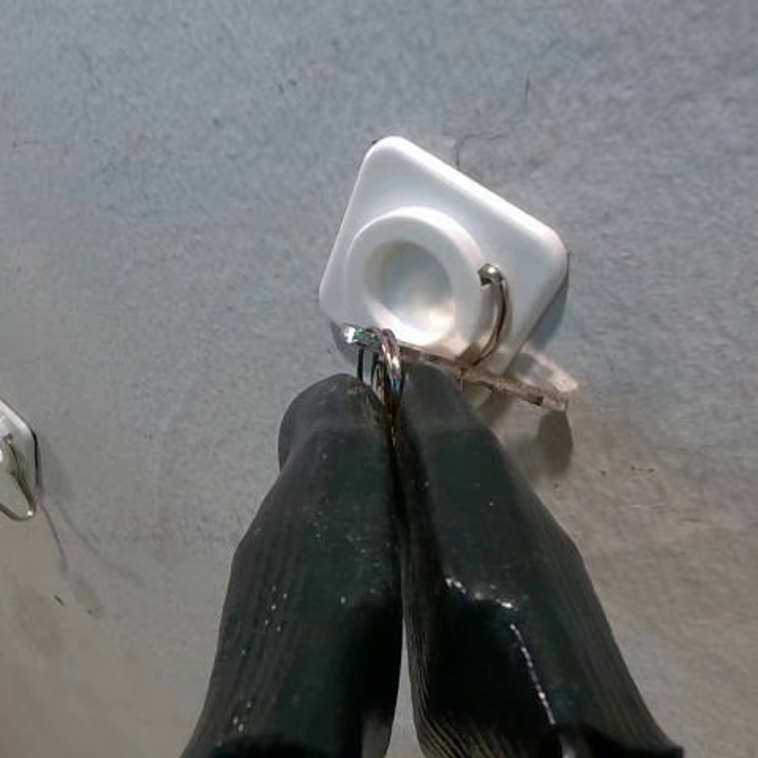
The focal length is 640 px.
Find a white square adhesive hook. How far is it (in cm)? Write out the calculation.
Pixel: (422, 237)
Endpoints: (419, 348), (476, 183)
Span in pixels = sqrt((476 - 419)^2 + (348 - 183)^2) = 175 px
True span: about 3.2 cm
Depth = focal length * true span / span in pixels = 640 * 3.2 / 175 = 11.7 cm
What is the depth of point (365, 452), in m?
0.07
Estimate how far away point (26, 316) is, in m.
0.23
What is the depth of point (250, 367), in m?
0.17
